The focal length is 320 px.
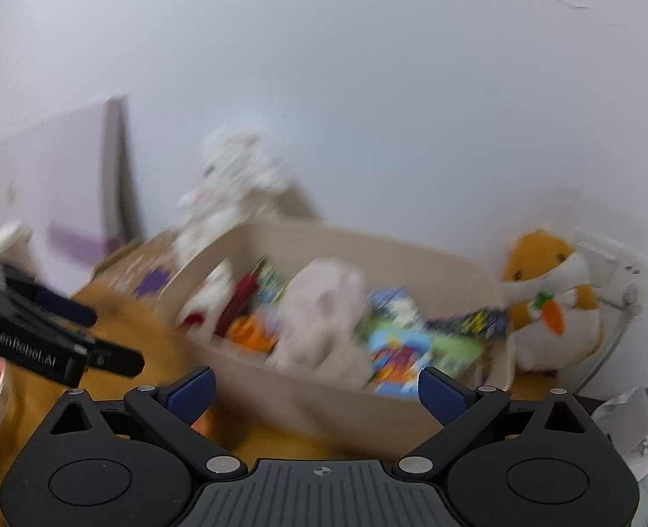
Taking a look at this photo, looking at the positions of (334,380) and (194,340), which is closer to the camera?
(334,380)

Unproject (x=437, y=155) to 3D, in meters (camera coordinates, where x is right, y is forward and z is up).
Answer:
(0.142, 0.378, 0.138)

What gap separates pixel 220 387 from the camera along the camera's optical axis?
268mm

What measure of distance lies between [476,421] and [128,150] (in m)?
0.722

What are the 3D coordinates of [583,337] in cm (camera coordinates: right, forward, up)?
(30.8, 28.9, -7.9)

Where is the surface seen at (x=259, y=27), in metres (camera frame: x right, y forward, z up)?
(-0.089, 0.366, 0.336)

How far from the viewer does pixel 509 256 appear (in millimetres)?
367

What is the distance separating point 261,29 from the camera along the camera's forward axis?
1.202ft

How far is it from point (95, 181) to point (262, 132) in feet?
1.214

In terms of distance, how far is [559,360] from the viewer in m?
0.310

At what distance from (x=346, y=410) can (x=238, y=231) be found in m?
0.238

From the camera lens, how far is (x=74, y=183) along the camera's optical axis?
0.549 m

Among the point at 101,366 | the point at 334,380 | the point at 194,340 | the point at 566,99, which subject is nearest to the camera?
the point at 101,366

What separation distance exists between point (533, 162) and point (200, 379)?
0.413 meters

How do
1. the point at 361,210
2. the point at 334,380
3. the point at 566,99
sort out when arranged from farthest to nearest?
the point at 361,210 > the point at 566,99 > the point at 334,380

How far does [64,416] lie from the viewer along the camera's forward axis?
58 mm

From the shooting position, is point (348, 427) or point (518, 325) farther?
point (518, 325)

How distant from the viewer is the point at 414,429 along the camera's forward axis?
0.709ft

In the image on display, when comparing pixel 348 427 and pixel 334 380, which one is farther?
pixel 348 427

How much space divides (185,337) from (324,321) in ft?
0.366

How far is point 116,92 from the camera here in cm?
50.1

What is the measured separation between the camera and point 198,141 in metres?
0.497

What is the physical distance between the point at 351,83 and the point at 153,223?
50.1cm
